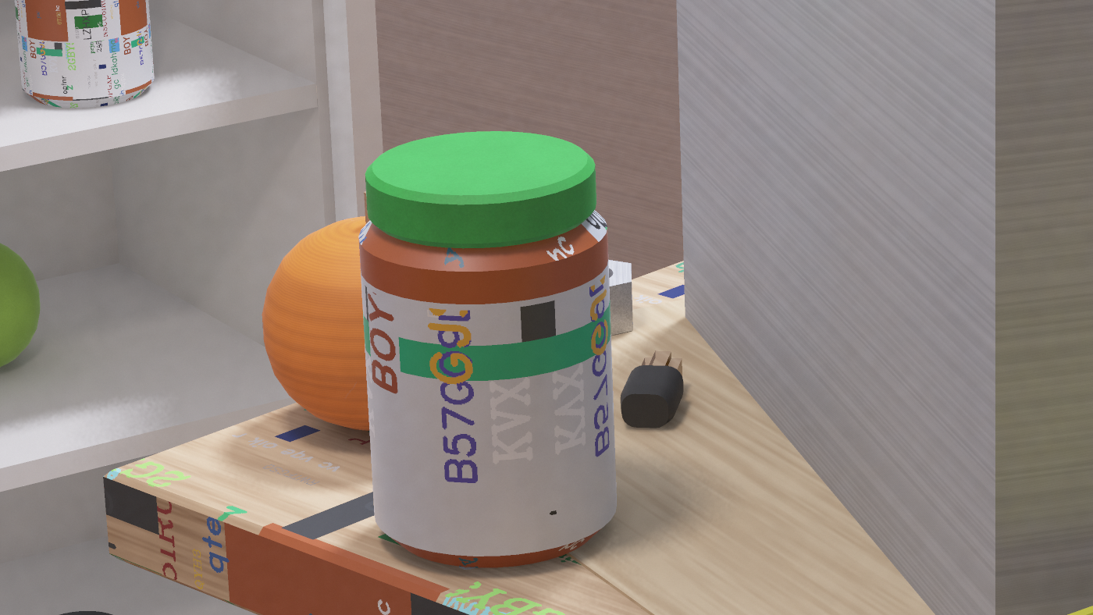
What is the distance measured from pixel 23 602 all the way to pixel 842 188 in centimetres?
141.3

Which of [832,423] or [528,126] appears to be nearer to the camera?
[832,423]

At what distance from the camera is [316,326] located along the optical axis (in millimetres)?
1160

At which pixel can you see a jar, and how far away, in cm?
[488,348], 106.0 cm

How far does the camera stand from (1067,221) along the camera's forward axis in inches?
38.04

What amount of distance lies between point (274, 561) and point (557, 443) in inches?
3.94

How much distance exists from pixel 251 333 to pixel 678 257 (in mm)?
1883

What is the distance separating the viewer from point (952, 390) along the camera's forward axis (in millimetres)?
1011

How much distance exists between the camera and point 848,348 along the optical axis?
109.9 centimetres

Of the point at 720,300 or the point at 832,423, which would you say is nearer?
the point at 832,423

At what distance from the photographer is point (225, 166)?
2309mm

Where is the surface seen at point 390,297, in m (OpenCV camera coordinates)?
(-0.042, -0.003, 1.067)

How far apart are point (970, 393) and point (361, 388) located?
233 mm

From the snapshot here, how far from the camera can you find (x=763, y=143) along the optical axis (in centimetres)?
116.2

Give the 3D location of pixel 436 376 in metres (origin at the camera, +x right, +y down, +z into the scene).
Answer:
(-0.030, 0.019, 1.066)

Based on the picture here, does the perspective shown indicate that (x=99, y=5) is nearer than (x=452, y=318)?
No

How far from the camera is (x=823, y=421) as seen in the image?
1132mm

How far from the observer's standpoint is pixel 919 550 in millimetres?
1054
